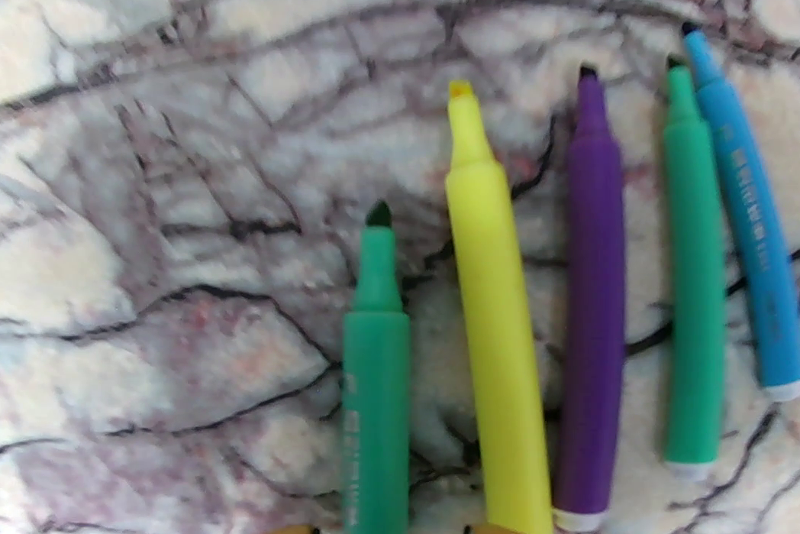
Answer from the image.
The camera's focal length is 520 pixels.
Which direction, right or left, should a viewer glance to move from the green pen at (x=374, y=327) over to the blue pen at (x=747, y=194) in this picture?
right
When passing the purple pen at (x=595, y=177) over to the green pen at (x=374, y=327), does the object travel leftward in the photo?
yes
Suppose the blue pen at (x=747, y=194) was accidentally set down in the purple pen at (x=595, y=177)'s spot. To return it, should it go right or left in this view?
right
